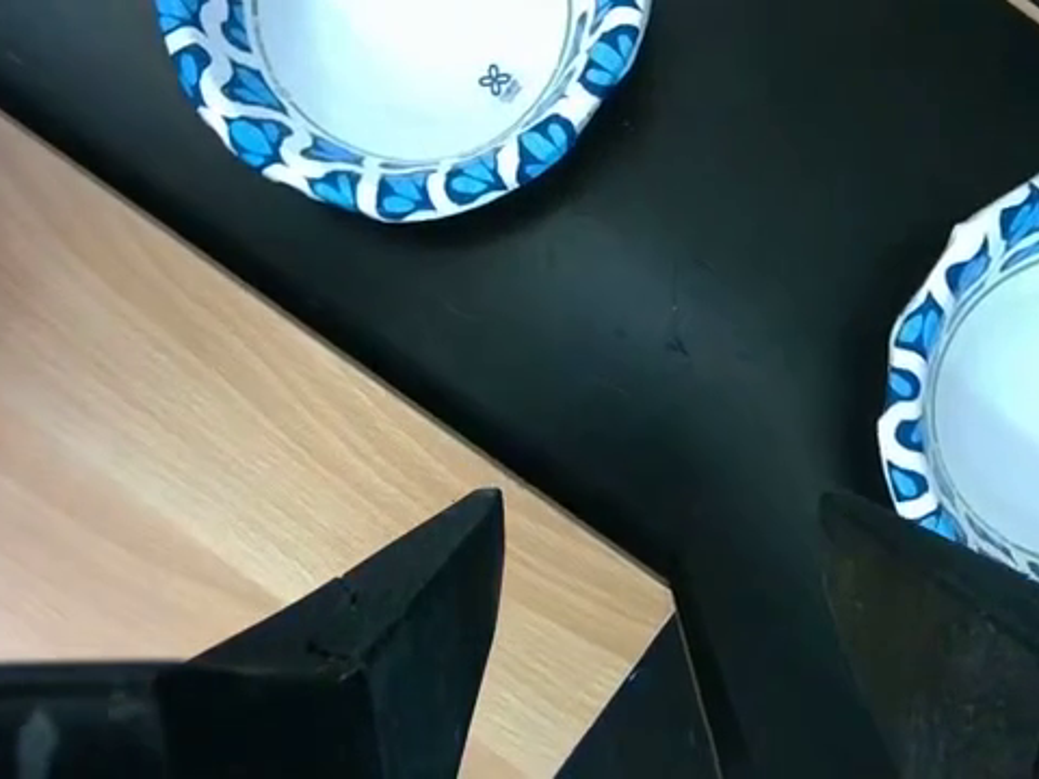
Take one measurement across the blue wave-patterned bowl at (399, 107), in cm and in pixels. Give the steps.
Real span ≈ 14.6 cm
Opposite edges: (198, 111), (594, 111)
Span in the image = 594 − 198 = 396 px
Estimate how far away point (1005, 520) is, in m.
0.28
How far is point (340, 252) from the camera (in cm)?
29.4
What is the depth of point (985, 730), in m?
0.07
